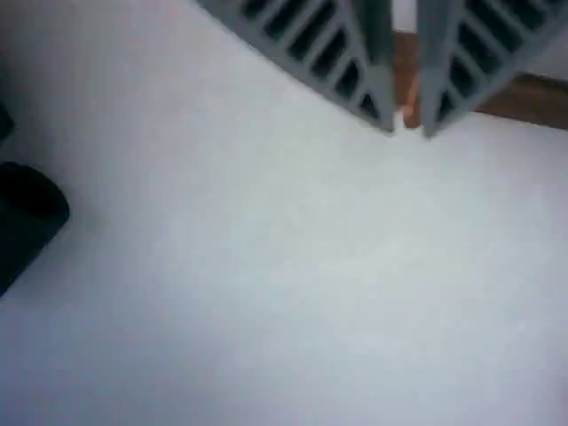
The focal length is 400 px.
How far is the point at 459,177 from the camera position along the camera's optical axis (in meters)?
0.191

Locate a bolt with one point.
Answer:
(410, 106)

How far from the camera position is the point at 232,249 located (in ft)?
0.641

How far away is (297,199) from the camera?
0.191 metres

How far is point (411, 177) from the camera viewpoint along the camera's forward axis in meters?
0.188

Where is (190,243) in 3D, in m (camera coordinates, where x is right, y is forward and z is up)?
(-0.046, 0.197, -0.015)

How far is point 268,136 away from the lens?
19.1cm

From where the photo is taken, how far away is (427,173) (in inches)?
7.39

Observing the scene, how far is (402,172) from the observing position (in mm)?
188

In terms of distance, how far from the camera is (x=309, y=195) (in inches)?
7.51

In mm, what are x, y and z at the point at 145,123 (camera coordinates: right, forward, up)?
(-65, 191, 42)
